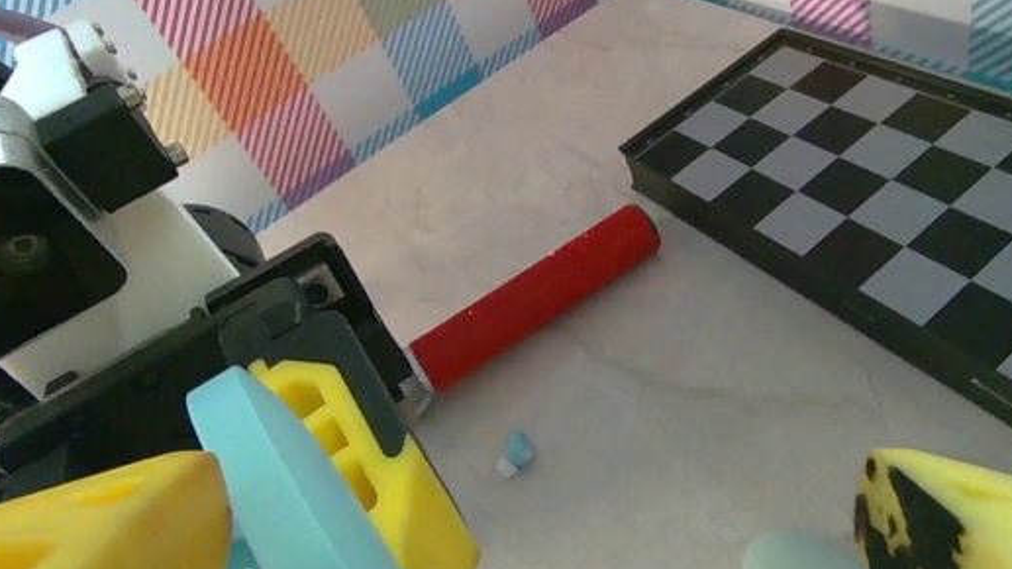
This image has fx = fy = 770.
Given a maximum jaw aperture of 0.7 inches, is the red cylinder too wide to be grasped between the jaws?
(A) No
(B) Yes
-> (B)
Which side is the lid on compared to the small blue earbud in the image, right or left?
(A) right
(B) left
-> (B)
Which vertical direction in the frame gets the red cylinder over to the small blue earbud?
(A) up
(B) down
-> (B)
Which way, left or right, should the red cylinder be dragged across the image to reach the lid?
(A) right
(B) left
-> (B)
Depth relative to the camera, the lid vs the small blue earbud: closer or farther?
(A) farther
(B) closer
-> (B)
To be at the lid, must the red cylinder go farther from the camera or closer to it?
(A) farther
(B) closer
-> (B)
